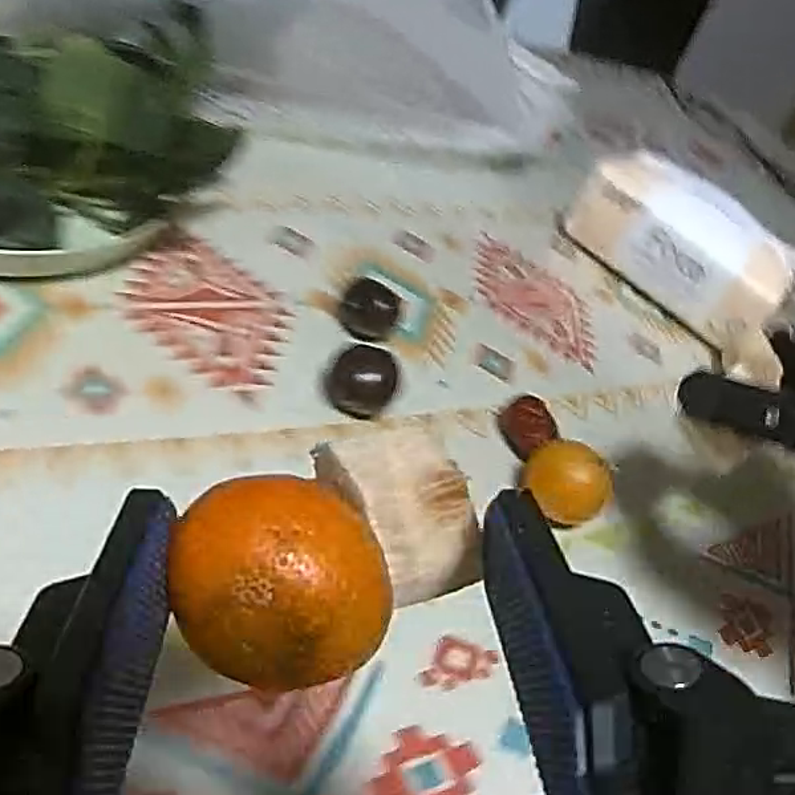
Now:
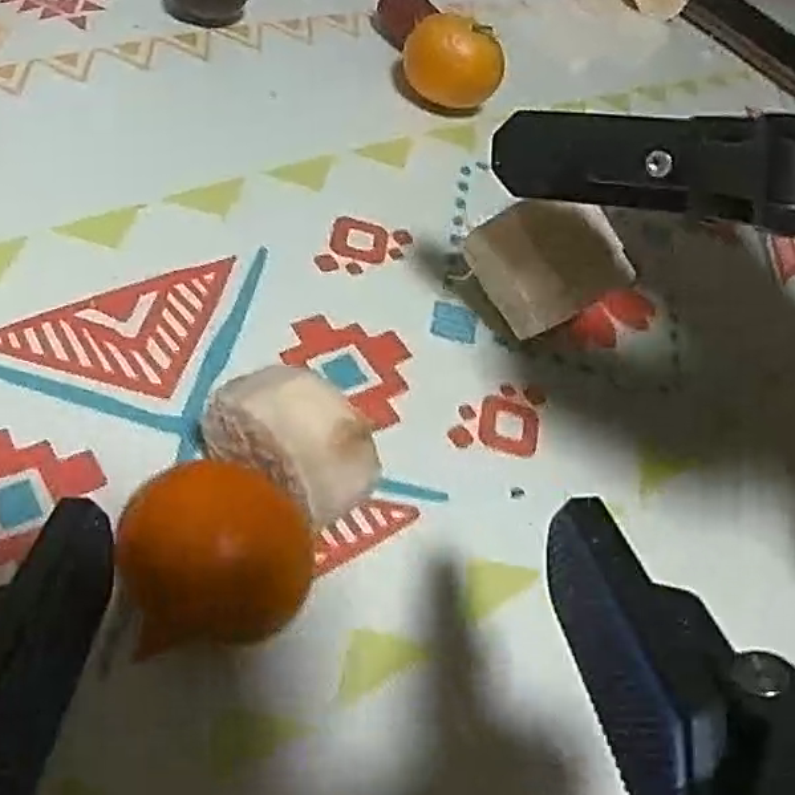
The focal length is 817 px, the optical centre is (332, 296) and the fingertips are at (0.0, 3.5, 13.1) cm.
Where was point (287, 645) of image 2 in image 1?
out of view
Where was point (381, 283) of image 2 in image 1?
[468, 699]
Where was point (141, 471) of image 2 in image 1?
out of view
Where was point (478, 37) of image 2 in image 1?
[594, 466]
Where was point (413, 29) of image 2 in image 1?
[537, 450]
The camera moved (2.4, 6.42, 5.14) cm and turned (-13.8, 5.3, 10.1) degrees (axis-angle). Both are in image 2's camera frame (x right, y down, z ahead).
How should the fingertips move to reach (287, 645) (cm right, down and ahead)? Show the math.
Match in image 1: out of view, so can't triangulate
Depth by eye ≈ 14.2 cm
Right of the camera ≈ -0.8 cm
Down from the camera ≈ 6.5 cm
Offset = (right, down, depth) − fingertips = (-0.8, 6.5, 14.2) − (0.0, 3.5, 13.1) = (-0.8, 3.0, 1.1) cm
If I closed now, would that point be between the fingertips? no
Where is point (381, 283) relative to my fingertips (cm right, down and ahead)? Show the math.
Match in image 1: (468, 699)
Lens distortion: too large to triangulate
Depth by eye ≈ 21.0 cm
Right of the camera = (x − centre x) × depth / focal length = (381 − 332) × 21.0 / 817 = 1.3 cm
Down from the camera = (y − centre y) × depth / focal length = (283 − 296) × 21.0 / 817 = -0.3 cm
Offset = (right, down, depth) − fingertips = (1.3, -0.3, 21.0) − (0.0, 3.5, 13.1) = (1.3, -3.8, 7.9) cm
If I closed now, would that point be between the fingertips? no
